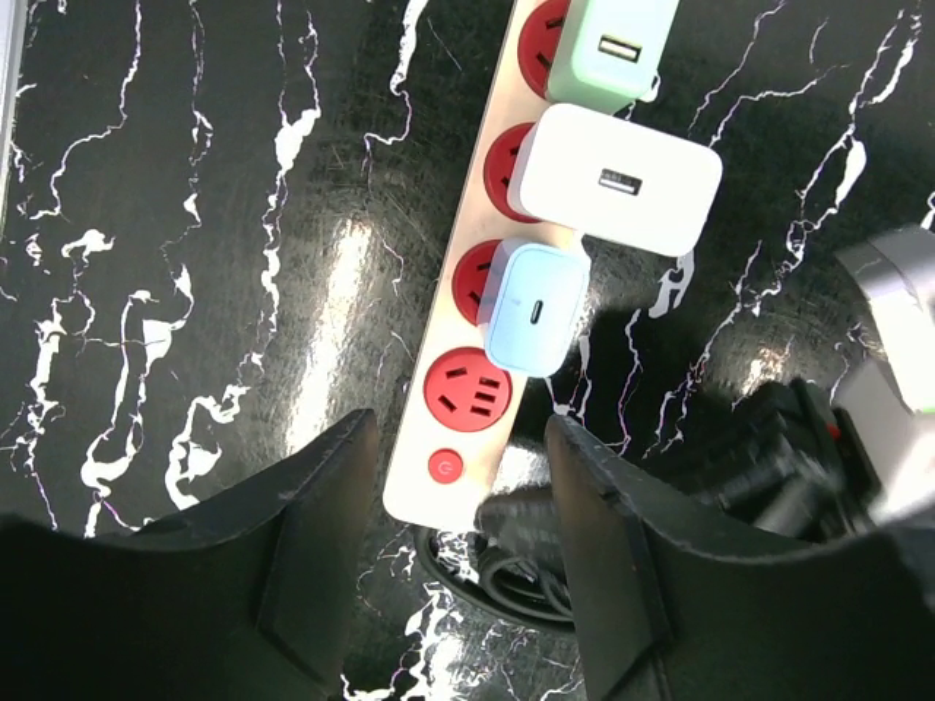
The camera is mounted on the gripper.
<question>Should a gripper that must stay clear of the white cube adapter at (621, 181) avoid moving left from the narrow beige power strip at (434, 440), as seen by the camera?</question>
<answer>no</answer>
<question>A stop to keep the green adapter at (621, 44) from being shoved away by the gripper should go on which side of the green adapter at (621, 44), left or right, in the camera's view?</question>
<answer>right</answer>
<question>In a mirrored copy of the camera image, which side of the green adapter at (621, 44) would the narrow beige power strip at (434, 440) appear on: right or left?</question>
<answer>right</answer>
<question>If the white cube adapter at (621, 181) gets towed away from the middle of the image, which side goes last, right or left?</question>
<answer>left</answer>
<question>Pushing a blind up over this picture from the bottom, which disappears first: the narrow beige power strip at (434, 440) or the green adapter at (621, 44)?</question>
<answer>the narrow beige power strip</answer>
